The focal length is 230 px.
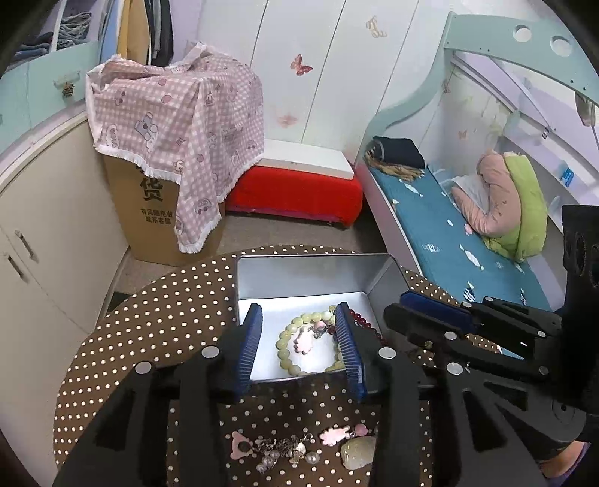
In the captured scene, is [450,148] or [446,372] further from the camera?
[450,148]

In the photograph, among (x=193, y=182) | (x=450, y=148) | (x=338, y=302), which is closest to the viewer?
(x=338, y=302)

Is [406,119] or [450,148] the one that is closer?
[406,119]

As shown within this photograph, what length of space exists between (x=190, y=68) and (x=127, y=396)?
1.352m

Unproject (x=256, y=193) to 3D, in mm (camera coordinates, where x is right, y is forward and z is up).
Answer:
(-240, 1212, 313)

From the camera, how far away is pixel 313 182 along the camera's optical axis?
118.9cm

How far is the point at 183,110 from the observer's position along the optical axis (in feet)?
1.629

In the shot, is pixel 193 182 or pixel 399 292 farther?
pixel 193 182

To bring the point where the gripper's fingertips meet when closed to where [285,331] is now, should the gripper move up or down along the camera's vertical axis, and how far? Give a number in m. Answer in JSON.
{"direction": "down", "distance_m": 0.038}

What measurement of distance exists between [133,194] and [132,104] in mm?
375

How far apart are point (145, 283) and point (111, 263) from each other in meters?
0.203

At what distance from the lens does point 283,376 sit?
0.175m

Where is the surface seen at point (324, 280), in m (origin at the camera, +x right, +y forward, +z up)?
(0.023, 0.217, -0.027)

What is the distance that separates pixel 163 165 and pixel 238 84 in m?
0.556

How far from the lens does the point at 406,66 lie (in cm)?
95.3

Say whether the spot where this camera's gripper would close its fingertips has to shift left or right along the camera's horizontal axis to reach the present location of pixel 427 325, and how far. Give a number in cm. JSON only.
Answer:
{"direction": "right", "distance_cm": 7.3}

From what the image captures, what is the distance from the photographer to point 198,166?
0.592 metres

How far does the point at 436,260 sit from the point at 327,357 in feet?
2.595

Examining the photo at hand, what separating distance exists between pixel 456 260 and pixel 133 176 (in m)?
1.336

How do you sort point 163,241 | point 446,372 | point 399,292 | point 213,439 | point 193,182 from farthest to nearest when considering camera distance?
point 163,241 > point 193,182 > point 399,292 > point 446,372 > point 213,439

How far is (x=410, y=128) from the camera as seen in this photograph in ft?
4.165

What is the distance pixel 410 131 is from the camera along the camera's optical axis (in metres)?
1.284

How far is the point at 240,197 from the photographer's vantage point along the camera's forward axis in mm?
1223

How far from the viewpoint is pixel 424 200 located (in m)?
1.120

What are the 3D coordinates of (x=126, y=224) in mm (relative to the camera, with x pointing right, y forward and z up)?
(-790, 828, 123)

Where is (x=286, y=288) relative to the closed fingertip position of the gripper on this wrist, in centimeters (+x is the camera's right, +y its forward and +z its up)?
(-1.3, 8.5, 0.0)

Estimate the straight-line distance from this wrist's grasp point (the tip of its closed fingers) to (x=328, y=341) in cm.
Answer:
9.5
